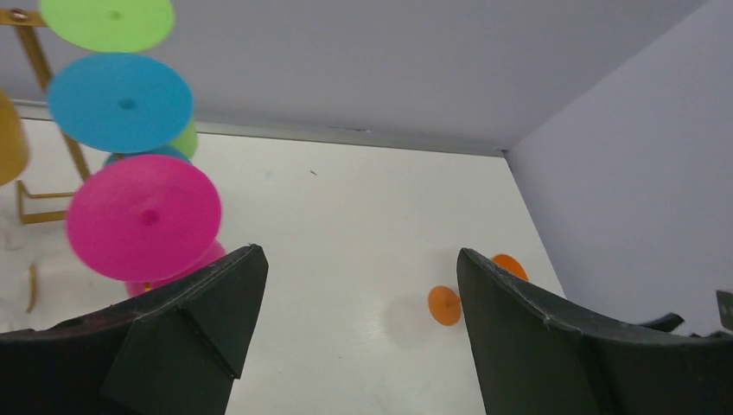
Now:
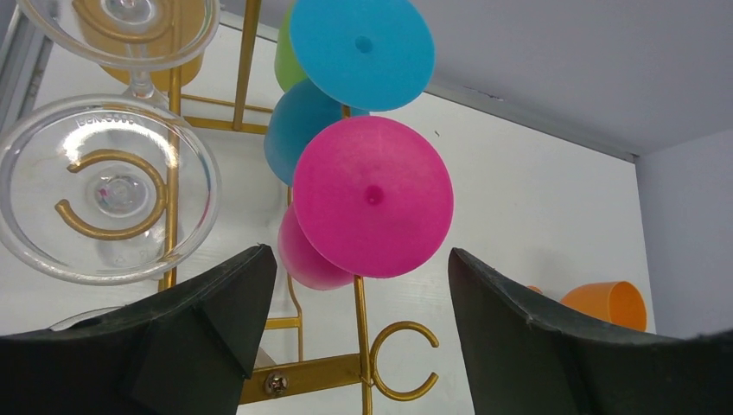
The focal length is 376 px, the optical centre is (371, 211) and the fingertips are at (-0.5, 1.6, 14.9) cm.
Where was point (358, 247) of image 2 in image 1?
[139, 260]
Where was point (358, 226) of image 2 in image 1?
[137, 244]
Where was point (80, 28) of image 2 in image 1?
out of view
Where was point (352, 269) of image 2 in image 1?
[131, 278]
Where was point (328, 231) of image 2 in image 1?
[106, 253]
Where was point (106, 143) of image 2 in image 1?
out of view
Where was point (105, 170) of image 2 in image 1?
out of view
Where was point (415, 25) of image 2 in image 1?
[173, 81]
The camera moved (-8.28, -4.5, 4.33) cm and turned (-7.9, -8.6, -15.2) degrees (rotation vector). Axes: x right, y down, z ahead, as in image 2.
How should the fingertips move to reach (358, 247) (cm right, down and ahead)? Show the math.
Same point in image 1: (139, 260)
Lens distortion: small
With the camera's turn undone = (139, 260) rotated by (7.9, 8.6, 15.2) degrees = (212, 156)
Parallax in x = 212 − 358 = -146 px
Pixels from centre = 212 − 371 = -159 px
Depth = (focal length × move right − pixels from centre × move ahead) / parallax = (376 × (-8.28) − (-159) × 4.33) / (-146) = (-3113.28 − (-688.47)) / (-146) = -2424.81 / (-146) = 16.6 cm
Right of the camera = (x − centre x) × depth / focal length = (358 − 371) × 16.6 / 376 = -0.6 cm
Down from the camera = (y − centre y) × depth / focal length = (247 − 211) × 16.6 / 376 = 1.6 cm
From the fingertips = (right, down, depth) − fingertips = (-0.6, 1.6, 16.6) − (-0.5, 1.6, 14.9) = (-0.1, 0.0, 1.7) cm
Is that point where the fingertips would close? maybe
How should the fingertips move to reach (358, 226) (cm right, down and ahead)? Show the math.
Same point in image 1: (137, 244)
Lens distortion: small
With the camera's turn undone = (137, 244) rotated by (7.9, 8.6, 15.2) degrees = (213, 141)
Parallax in x = 213 − 358 = -145 px
Pixels from centre = 213 − 371 = -158 px
Depth = (focal length × move right − pixels from centre × move ahead) / parallax = (376 × (-8.28) − (-158) × 4.33) / (-145) = (-3113.28 − (-684.14)) / (-145) = -2429.14 / (-145) = 16.8 cm
Right of the camera = (x − centre x) × depth / focal length = (358 − 371) × 16.8 / 376 = -0.6 cm
Down from the camera = (y − centre y) × depth / focal length = (226 − 211) × 16.8 / 376 = 0.7 cm
From the fingertips = (right, down, depth) − fingertips = (-0.6, 0.7, 16.8) − (-0.5, 1.6, 14.9) = (-0.1, -0.9, 1.9) cm
Is that point where the fingertips would close? no
